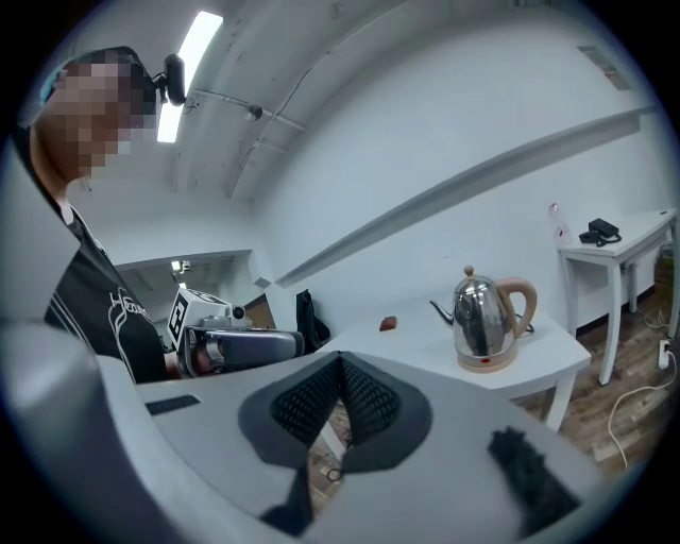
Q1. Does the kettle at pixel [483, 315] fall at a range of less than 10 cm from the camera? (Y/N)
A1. N

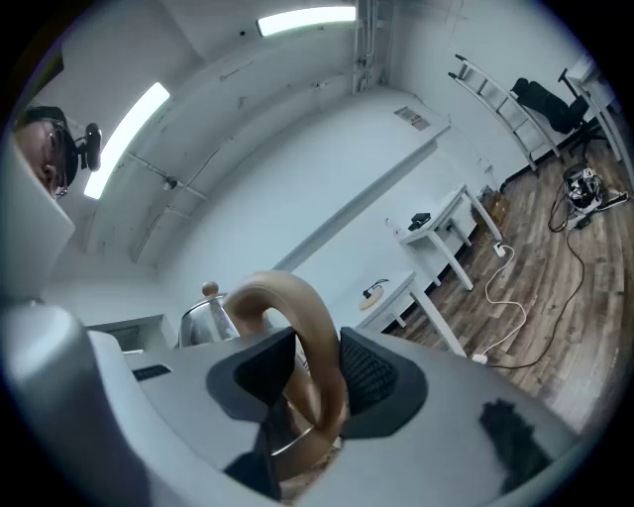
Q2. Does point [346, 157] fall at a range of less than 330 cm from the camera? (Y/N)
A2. Y

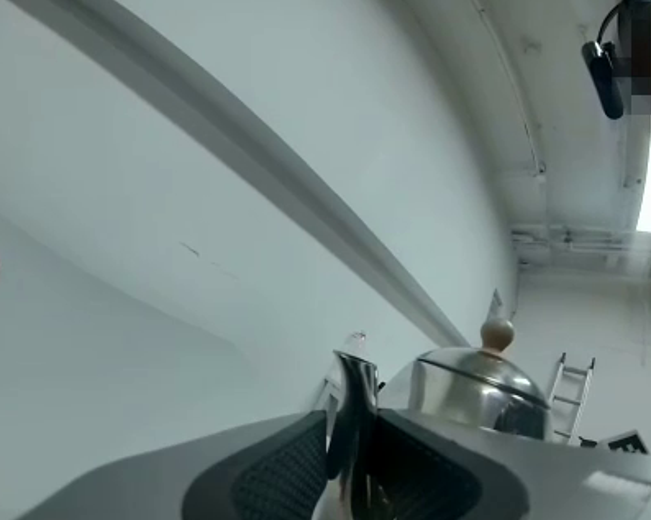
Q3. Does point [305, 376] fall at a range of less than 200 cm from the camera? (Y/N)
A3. Y

